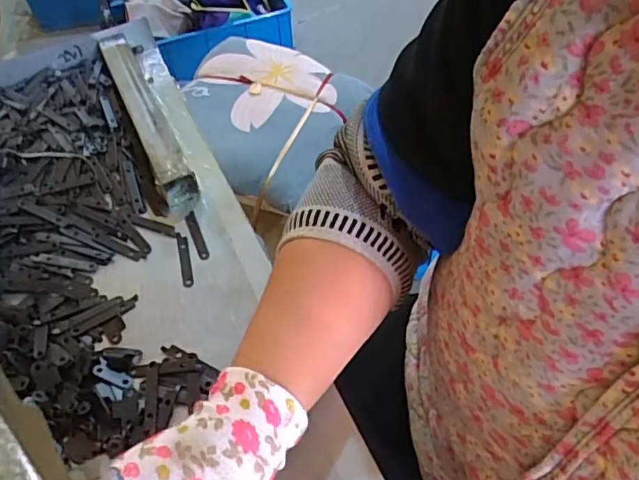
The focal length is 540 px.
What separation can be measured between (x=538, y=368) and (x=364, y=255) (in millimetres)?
123

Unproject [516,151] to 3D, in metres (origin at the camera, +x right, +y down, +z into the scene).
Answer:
(0.085, -0.038, 0.232)

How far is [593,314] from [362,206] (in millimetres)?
157

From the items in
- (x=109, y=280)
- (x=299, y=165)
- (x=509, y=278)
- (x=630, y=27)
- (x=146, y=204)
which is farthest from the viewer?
(x=299, y=165)

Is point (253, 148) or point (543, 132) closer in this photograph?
point (543, 132)

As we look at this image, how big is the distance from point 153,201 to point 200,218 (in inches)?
1.97

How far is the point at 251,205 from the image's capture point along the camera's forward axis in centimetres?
91.6

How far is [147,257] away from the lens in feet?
1.491

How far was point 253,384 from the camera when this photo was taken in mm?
279

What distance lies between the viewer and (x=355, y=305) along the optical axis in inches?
13.52

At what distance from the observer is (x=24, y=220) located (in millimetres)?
470

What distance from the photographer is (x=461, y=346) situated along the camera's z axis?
0.318 metres

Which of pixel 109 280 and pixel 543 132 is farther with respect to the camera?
pixel 109 280

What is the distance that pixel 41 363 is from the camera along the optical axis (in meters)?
0.386

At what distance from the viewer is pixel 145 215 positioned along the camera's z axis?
479 millimetres

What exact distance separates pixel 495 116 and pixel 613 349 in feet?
0.377

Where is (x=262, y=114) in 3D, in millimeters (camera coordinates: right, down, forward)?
(-96, -212, 916)

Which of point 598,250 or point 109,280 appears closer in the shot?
point 598,250

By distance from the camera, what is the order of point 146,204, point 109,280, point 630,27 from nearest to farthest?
point 630,27
point 109,280
point 146,204

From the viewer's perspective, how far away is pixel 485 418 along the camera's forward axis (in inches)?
12.26

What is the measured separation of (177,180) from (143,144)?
60mm

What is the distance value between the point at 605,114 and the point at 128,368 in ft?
1.112

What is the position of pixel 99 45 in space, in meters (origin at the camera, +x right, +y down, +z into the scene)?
(-0.241, -0.213, 0.593)
